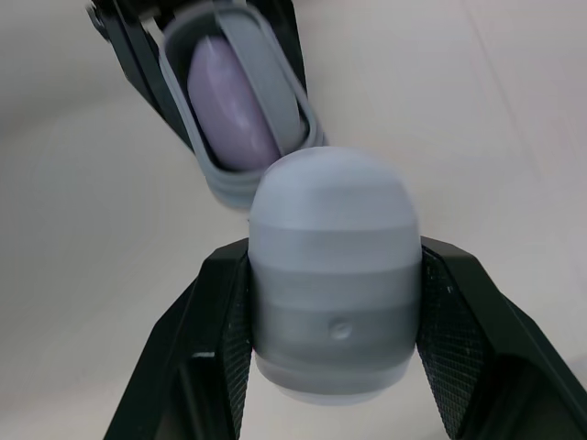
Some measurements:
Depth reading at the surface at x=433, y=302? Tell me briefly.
Roughly 7.6cm from the viewpoint.
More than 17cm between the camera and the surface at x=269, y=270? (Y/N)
N
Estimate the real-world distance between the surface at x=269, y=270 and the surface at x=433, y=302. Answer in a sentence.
I get 3.5cm.
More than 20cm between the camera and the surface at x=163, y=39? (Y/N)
N
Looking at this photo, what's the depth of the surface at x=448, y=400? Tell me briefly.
Looks like 7.0cm.
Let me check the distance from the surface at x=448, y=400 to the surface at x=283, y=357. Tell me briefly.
Straight line: 3.4cm.
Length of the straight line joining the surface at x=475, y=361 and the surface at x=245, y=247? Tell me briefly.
Just about 5.3cm.
